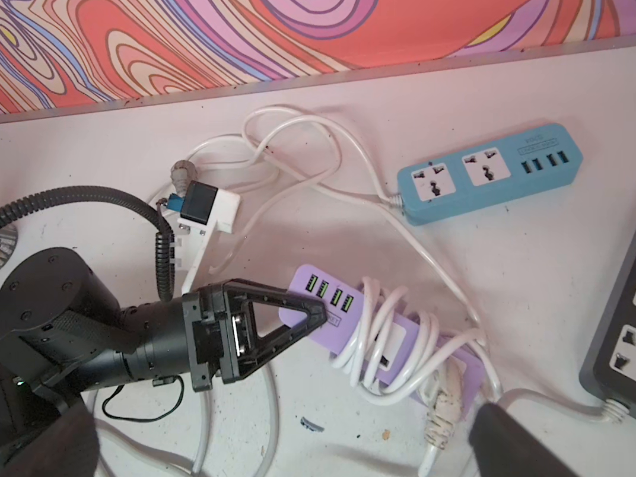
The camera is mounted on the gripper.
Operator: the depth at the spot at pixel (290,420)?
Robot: 379 millimeters
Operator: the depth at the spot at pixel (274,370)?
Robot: 399 millimeters
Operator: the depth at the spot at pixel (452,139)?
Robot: 460 millimeters
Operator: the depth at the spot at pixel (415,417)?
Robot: 360 millimeters
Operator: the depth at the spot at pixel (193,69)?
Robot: 587 millimeters
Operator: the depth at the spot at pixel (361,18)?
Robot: 491 millimeters
